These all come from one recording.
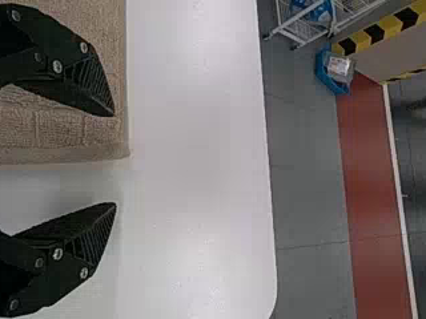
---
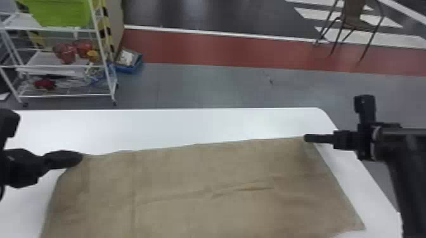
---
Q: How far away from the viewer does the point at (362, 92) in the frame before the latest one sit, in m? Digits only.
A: 2.34
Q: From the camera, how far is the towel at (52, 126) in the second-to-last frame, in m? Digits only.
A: 0.19
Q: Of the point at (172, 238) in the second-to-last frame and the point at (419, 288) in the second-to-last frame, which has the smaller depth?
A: point at (172, 238) in the second-to-last frame
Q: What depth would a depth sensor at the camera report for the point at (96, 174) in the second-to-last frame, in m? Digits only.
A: 0.20
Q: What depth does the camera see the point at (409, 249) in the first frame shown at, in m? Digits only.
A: 2.38
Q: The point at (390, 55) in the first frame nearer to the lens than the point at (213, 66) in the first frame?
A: No
